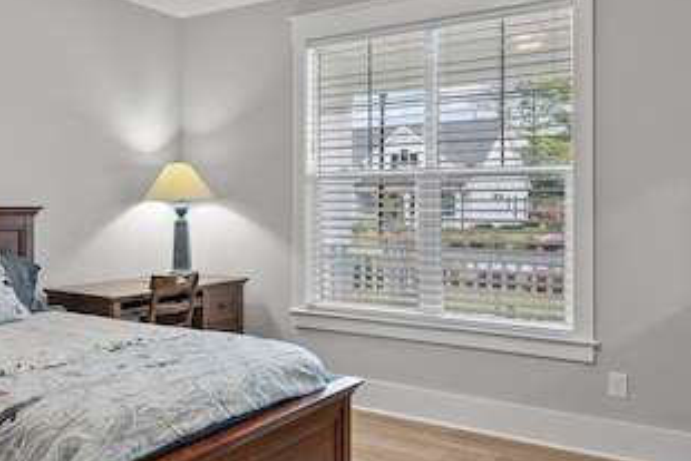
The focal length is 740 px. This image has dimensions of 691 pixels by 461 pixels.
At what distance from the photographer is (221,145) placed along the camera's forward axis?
4.92 meters

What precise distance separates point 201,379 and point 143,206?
268 centimetres

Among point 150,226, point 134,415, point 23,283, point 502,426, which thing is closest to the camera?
point 134,415

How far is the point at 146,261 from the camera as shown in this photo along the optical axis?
4804mm

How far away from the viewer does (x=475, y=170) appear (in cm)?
413

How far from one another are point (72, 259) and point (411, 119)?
2.16 meters

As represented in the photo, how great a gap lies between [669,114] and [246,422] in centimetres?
252

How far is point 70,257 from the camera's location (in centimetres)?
422

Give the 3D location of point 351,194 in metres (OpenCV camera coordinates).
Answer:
(0.01, -0.22, 4.56)

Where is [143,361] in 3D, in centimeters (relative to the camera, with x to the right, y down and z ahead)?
(-70, 45, 249)

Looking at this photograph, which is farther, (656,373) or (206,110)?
(206,110)

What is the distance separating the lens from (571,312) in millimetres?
3954

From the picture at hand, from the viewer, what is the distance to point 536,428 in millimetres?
4032

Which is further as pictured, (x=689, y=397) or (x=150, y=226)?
(x=150, y=226)

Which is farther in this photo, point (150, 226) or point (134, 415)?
point (150, 226)

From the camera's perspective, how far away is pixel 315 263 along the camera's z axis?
4.68 metres

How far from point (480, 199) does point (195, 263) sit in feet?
6.57

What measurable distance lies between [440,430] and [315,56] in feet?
7.62

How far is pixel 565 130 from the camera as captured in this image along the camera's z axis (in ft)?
12.9

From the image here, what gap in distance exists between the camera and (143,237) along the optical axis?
15.7 feet

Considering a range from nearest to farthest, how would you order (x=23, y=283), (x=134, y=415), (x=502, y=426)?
(x=134, y=415)
(x=23, y=283)
(x=502, y=426)

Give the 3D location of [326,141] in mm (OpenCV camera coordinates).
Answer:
(-135, -558, 4626)

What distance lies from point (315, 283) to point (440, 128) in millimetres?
1234
